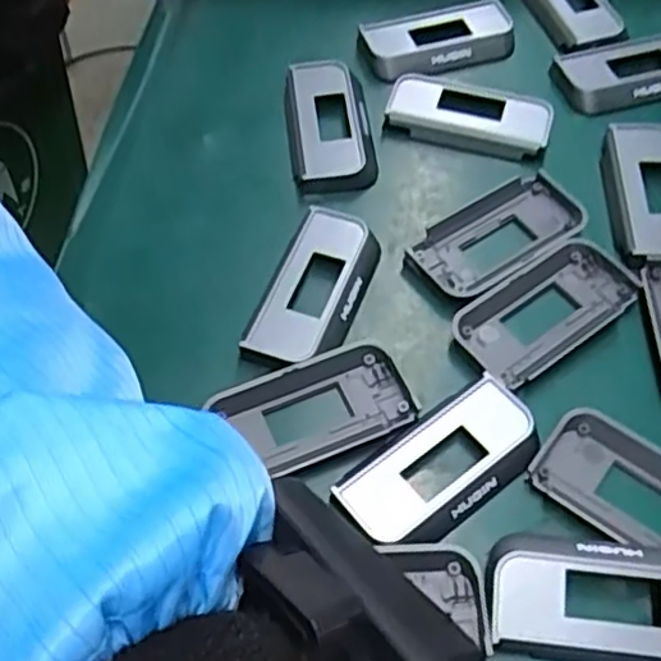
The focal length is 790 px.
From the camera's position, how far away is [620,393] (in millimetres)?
300

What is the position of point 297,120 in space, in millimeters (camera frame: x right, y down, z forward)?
(-15, -95, 363)

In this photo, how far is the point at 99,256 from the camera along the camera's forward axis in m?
0.345

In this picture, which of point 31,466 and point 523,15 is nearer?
point 31,466

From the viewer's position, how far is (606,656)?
24.3 cm

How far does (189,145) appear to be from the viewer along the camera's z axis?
36.2 cm

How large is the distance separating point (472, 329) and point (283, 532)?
0.136 metres

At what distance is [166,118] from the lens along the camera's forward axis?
0.365 metres

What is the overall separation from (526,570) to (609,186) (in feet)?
0.597

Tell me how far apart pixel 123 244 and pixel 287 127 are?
9.2cm

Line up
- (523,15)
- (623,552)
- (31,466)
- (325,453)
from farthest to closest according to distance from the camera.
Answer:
(523,15)
(325,453)
(623,552)
(31,466)

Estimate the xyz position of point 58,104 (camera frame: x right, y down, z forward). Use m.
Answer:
(-0.282, -0.234, 0.822)

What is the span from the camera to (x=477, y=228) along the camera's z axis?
337 millimetres

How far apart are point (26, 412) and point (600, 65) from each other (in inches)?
12.48

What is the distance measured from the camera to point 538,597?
247mm

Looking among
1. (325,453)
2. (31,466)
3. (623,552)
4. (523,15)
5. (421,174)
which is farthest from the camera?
(523,15)

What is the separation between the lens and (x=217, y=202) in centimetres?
35.6

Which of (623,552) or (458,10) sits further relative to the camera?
(458,10)

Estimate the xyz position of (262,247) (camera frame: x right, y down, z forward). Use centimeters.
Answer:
(-2.9, -3.6, 34.2)

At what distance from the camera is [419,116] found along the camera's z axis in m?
0.366

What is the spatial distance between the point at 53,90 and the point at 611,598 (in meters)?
0.738

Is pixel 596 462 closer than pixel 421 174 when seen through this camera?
Yes

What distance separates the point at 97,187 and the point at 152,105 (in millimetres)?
50
